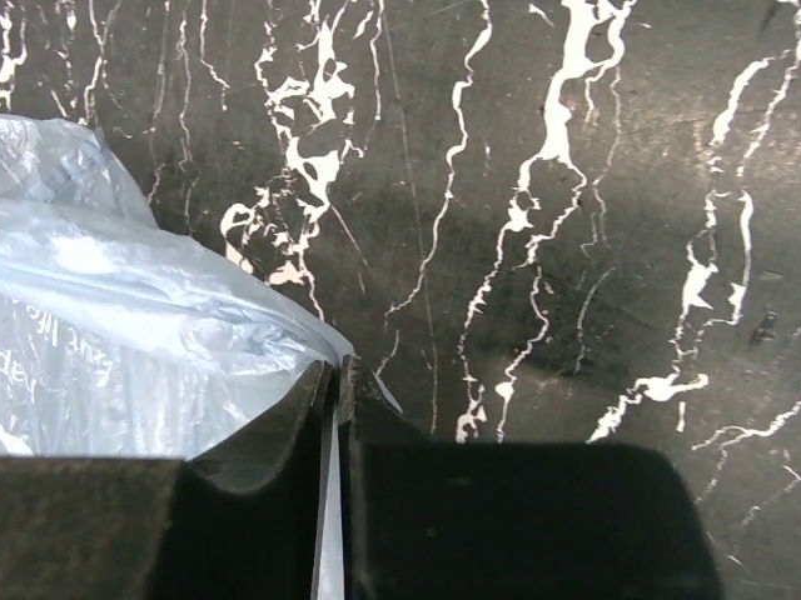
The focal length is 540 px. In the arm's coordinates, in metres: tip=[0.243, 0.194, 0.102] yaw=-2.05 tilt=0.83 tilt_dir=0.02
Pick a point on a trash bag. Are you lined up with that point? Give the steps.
Trash bag: pixel (118, 299)
Going straight down, the gripper lands at: (440, 315)
Error right in the image: about -0.088 m
Error up in the image: about 0.013 m
Image right, in the arm's axes = (cos(yaw), sin(yaw)) = (cos(-2.05), sin(-2.05)) = (-0.461, -0.887)
Image up, in the arm's axes = (-sin(yaw), cos(yaw)) = (0.887, -0.461)
Move = error right * image right + error up * image up = -0.088 * (-0.461, -0.887) + 0.013 * (0.887, -0.461) = (0.052, 0.072) m
Goal = tip + move = (0.243, 0.194) + (0.052, 0.072) = (0.295, 0.266) m
Distance to move = sqrt(0.052^2 + 0.072^2) = 0.089 m
Lined up (within 0.02 m)? 0.089 >= 0.02, so no
